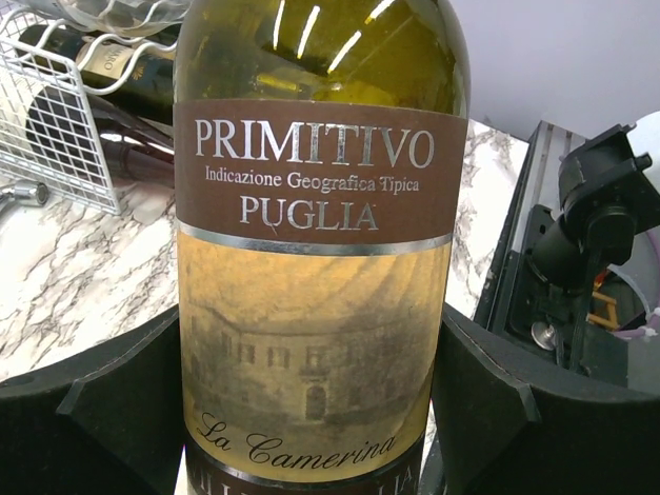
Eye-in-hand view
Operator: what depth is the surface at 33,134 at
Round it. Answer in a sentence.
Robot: The depth is 35cm.
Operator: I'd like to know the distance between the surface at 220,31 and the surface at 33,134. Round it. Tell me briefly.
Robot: Looks like 36cm.
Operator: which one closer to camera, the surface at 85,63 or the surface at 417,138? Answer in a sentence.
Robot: That would be the surface at 417,138.
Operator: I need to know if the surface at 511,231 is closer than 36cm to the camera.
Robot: no
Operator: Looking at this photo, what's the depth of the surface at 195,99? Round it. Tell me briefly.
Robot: Maybe 8cm.
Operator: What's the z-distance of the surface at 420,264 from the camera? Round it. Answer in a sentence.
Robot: The camera is 9cm from the surface at 420,264.
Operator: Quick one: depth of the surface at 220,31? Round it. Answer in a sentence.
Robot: It's about 8cm away.
